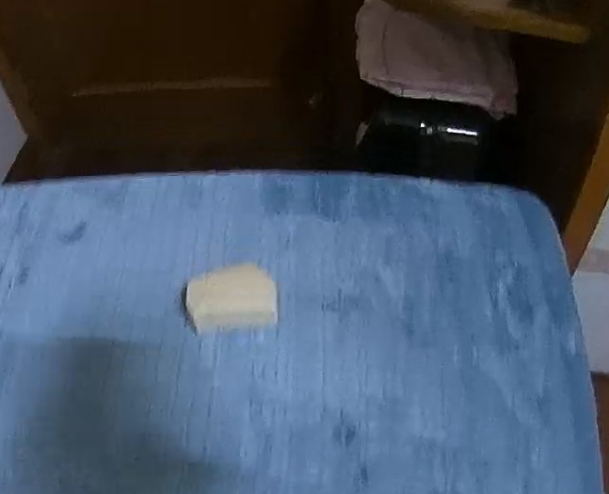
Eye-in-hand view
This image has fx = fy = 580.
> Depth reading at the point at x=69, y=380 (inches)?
~14.3 inches.
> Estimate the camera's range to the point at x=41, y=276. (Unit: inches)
~16.8 inches.
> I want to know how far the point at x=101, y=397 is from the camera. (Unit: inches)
~14.0 inches.
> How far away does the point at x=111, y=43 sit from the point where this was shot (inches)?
~52.1 inches.
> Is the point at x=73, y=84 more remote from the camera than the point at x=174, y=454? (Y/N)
Y.
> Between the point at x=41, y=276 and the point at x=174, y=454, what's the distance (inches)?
~7.6 inches.
